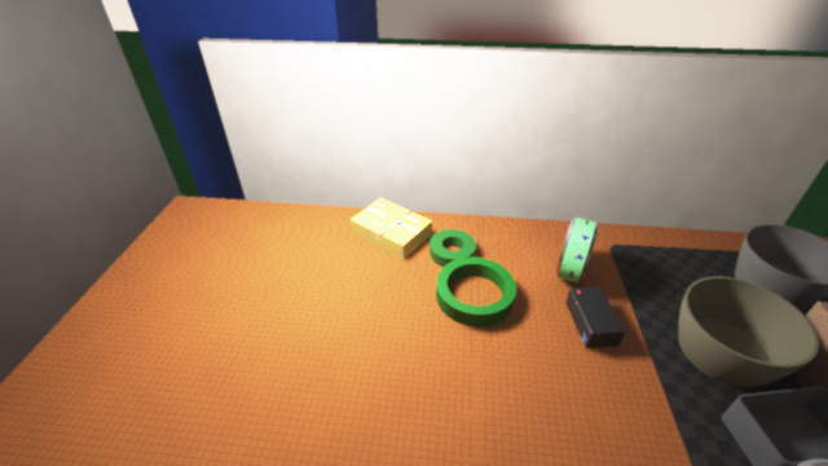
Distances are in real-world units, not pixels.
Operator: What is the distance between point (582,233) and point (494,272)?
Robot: Around 12.3 cm
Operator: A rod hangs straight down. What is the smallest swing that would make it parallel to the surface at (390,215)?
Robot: Around 90 degrees
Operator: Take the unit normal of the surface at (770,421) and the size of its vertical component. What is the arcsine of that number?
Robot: Around 90 degrees
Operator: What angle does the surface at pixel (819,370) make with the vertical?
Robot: Around 0 degrees
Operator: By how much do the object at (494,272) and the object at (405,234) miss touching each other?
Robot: Around 6.8 cm
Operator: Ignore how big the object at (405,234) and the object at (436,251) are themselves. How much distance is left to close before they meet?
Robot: Around 1.5 cm
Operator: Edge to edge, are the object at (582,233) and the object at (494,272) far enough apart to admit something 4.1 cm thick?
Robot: Yes
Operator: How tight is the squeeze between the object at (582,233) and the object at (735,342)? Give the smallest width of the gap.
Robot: Around 11.0 cm
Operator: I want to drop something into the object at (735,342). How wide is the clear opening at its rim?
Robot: Around 12.0 cm
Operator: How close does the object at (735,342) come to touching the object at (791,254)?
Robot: Around 4.5 cm
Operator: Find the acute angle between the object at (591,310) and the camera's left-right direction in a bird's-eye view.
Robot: Around 86 degrees
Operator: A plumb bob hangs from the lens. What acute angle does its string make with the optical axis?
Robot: Around 51 degrees
